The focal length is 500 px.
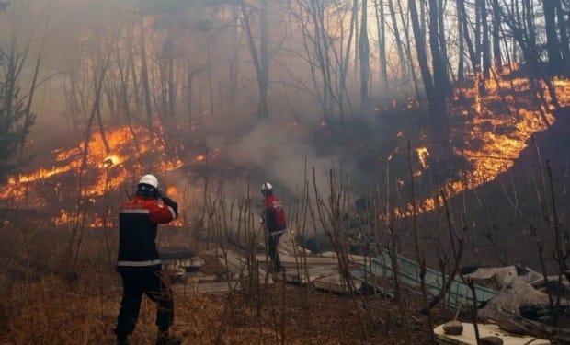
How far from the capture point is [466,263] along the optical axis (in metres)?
10.6

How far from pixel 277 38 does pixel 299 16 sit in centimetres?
769

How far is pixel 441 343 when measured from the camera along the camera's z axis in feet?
15.7

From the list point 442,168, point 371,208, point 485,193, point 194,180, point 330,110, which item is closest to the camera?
point 371,208

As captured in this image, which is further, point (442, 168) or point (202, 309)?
point (442, 168)

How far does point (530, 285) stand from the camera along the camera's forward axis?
6508 mm

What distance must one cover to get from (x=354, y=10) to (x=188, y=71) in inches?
568

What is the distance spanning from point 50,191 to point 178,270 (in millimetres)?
15007

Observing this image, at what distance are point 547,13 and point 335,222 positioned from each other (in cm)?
1678

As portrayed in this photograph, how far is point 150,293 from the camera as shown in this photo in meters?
5.18

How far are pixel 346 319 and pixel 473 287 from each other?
112 inches

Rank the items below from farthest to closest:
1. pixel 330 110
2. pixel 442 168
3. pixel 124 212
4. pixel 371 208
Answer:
pixel 330 110, pixel 442 168, pixel 371 208, pixel 124 212

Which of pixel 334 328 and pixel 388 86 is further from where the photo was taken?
pixel 388 86

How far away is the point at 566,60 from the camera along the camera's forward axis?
18.3 metres

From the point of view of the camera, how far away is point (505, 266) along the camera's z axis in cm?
862

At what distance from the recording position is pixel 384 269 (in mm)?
5973

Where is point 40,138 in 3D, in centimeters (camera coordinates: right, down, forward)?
(-1673, -233, 3412)

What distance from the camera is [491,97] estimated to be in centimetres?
2014

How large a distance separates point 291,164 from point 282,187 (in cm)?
174

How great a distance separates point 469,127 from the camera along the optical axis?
17984 mm

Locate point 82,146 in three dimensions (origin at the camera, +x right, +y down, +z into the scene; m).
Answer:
(-12.28, -1.56, 30.16)

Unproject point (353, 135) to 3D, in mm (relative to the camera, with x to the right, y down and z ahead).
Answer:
(2983, -1602, 21688)

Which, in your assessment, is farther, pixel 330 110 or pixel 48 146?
pixel 48 146
